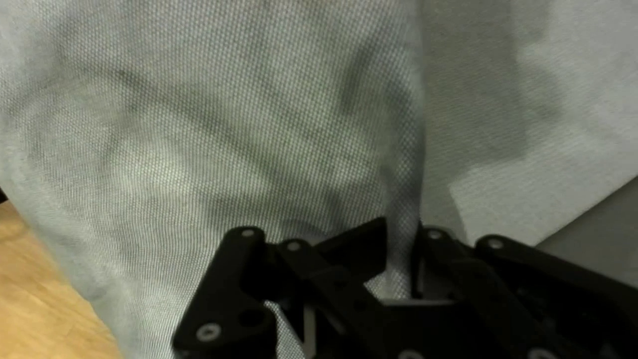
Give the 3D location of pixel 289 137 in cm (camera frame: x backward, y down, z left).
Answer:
(-15.9, -1.9, 1.4)

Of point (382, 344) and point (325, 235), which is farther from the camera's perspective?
point (325, 235)

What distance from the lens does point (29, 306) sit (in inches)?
49.03

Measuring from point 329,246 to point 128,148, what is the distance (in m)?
0.115

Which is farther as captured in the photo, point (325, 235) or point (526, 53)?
point (526, 53)

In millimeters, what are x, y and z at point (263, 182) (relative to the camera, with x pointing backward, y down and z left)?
(-166, 0, 26)

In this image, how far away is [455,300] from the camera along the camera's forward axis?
9.8 centimetres

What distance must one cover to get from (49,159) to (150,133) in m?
0.061

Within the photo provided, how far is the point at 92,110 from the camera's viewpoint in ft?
0.590

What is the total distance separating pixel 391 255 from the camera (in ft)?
0.384

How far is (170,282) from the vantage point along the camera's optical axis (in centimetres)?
17.9

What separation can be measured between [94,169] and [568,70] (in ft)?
1.320

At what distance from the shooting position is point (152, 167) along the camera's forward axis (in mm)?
175

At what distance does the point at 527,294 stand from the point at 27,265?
147.6cm

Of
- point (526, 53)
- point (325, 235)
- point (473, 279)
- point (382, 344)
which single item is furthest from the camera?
point (526, 53)

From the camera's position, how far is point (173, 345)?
3.16 inches

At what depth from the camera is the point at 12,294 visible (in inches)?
48.39
